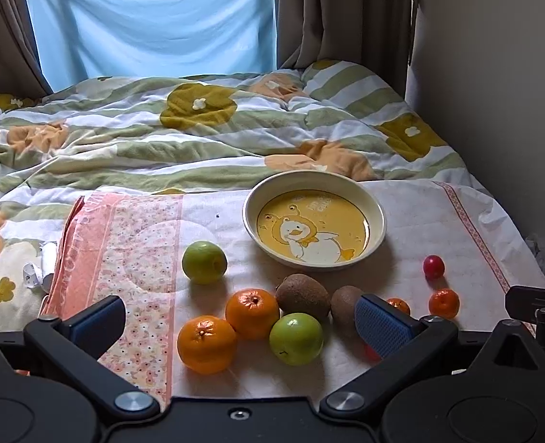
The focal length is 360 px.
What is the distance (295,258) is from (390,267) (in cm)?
13.3

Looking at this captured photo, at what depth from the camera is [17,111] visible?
3.781 ft

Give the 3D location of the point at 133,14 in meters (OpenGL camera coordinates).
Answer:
(-0.622, 0.957, -1.361)

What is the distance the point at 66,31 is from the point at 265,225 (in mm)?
1557

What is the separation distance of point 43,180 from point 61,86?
2.970 ft

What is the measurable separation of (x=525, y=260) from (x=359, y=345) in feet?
0.936

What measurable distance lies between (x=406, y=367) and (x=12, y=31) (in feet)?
5.865

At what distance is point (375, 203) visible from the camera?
518 mm

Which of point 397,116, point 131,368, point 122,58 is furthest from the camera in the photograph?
point 122,58

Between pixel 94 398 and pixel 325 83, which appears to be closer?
pixel 94 398

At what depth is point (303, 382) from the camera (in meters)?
0.352

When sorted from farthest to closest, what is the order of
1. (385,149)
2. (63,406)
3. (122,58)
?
(122,58) → (385,149) → (63,406)

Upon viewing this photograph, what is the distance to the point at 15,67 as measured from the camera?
1.220 meters

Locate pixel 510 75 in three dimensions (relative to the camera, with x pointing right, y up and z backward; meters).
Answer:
(0.776, 0.455, -0.894)

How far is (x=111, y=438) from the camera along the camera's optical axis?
1.96 inches

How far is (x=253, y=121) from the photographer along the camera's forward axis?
1.044 meters

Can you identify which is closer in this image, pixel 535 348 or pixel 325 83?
pixel 535 348

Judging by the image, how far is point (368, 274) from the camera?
1.519 feet

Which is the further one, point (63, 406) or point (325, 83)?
point (325, 83)

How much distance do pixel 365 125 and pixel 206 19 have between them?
950 mm

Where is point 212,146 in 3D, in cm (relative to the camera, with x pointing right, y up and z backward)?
(-17.0, 21.5, -100.0)

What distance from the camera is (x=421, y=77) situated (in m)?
1.424

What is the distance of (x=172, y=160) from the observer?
972 millimetres
